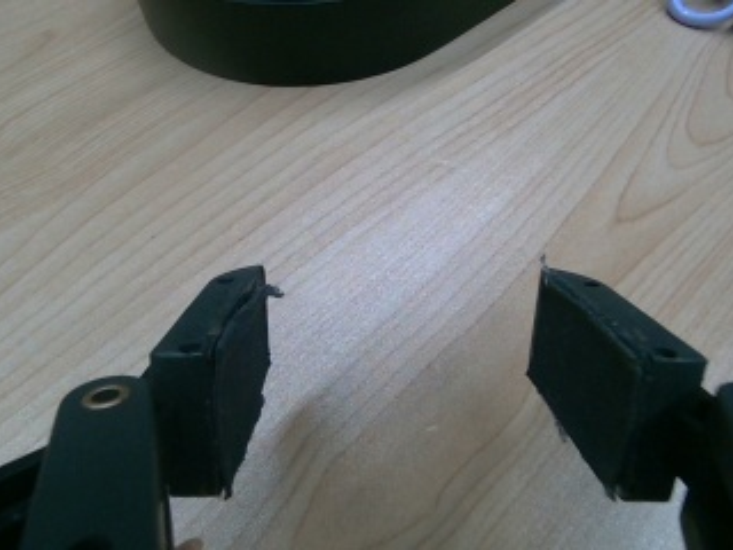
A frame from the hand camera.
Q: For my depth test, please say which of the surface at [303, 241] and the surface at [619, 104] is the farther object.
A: surface at [619, 104]
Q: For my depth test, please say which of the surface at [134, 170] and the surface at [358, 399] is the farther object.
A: surface at [134, 170]
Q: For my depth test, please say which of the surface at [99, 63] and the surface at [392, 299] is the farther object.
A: surface at [99, 63]
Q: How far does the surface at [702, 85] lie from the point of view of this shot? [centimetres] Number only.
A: 17.9
